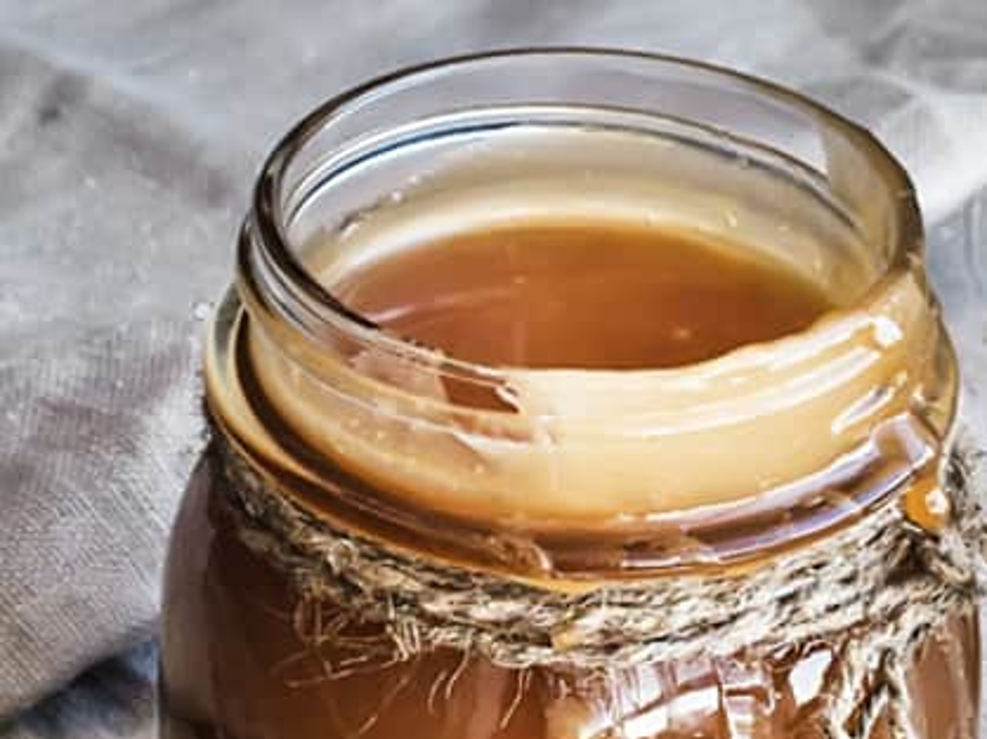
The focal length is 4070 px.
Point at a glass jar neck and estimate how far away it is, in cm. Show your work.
Location: (582, 428)
Edges: (227, 301), (950, 350)
Size in pixels = √((950 - 227)² + (350 - 301)²) = 725 px
Actual size ≈ 8.3 cm
Distance = focal length × actual size / size in pixels = 4070 × 8.3 / 725 = 46.6 cm
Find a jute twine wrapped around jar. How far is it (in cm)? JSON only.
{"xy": [778, 607], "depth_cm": 46.4}
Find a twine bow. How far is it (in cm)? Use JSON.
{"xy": [886, 695], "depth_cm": 46.7}
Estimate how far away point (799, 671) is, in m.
0.472
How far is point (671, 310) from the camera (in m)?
0.493
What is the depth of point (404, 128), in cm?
50.9
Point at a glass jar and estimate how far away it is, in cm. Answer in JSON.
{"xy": [567, 487], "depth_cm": 45.3}
